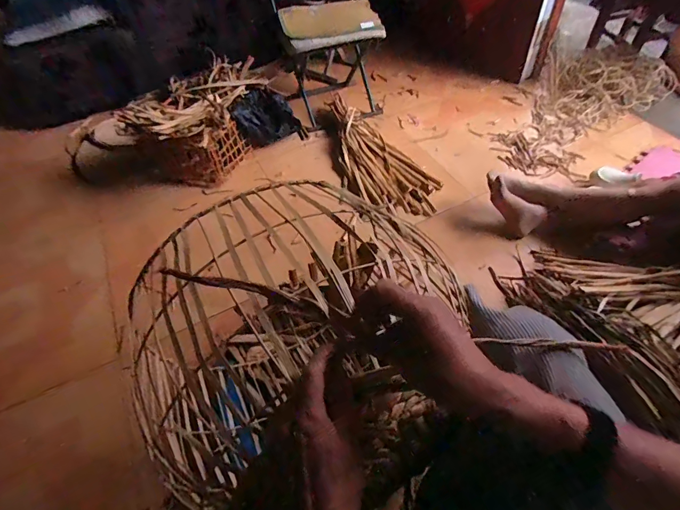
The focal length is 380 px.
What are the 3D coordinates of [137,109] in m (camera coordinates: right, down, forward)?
(-0.690, -0.495, 1.326)

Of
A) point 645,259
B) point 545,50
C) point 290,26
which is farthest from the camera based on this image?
point 545,50

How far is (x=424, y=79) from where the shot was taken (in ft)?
5.85

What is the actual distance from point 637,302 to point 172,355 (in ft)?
3.52

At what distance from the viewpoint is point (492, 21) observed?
5.604 feet

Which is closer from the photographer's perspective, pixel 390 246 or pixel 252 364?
pixel 252 364

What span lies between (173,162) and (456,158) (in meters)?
1.04

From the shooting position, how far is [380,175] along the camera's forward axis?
4.365 feet

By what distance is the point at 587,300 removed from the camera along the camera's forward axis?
2.916 feet

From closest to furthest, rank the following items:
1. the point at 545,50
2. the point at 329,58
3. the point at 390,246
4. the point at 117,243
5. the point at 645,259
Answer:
the point at 390,246
the point at 645,259
the point at 117,243
the point at 545,50
the point at 329,58

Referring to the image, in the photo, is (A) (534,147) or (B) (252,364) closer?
(B) (252,364)

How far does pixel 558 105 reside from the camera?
1.54 metres

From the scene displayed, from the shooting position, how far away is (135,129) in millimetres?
1291

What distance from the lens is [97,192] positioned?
1438 mm

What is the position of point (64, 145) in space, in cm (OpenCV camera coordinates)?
(-118.3, -47.0, 168.3)

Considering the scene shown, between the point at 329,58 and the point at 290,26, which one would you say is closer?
the point at 290,26

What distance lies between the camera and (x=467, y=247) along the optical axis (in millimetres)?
1152

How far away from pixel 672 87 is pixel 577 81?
17.25 inches

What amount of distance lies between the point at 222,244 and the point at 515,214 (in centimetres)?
93.6

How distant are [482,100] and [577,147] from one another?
0.45 meters

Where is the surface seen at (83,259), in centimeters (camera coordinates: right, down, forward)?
(-78.3, 1.3, 119.4)

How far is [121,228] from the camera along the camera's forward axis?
4.224ft

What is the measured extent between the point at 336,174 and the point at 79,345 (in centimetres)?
97.5
